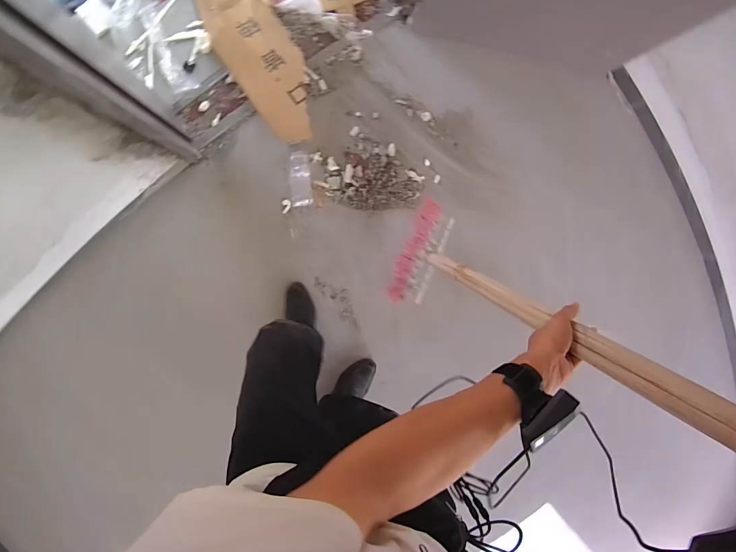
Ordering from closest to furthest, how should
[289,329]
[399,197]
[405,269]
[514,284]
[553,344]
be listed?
[553,344]
[289,329]
[405,269]
[399,197]
[514,284]

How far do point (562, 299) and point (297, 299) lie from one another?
1065 mm

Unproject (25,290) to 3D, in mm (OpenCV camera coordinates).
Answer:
(-1008, 82, 940)

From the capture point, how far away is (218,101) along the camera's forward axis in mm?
1175

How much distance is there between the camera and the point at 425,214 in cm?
119.3

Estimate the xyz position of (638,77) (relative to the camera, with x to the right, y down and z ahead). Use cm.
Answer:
(104.7, -69.5, 120.3)

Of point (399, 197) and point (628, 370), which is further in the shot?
point (399, 197)

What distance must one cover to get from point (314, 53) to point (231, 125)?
0.352m

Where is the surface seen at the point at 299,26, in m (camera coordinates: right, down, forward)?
(-0.208, -0.789, 1.149)

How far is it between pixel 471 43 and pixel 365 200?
2.081 ft

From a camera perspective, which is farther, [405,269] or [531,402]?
[405,269]

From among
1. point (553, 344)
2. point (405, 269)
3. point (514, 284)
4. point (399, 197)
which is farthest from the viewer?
point (514, 284)

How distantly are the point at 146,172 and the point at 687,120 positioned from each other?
1877 millimetres

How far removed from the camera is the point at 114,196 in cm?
95.8

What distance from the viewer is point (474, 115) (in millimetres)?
1294

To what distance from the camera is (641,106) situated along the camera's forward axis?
4.297 ft

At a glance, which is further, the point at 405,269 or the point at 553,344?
the point at 405,269

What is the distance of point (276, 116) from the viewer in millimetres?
1182

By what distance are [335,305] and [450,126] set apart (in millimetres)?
682

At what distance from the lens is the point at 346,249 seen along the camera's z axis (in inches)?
49.58

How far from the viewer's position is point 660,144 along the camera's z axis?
1.355 meters

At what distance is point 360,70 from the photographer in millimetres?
1221

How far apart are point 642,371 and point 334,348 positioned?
104.2 cm
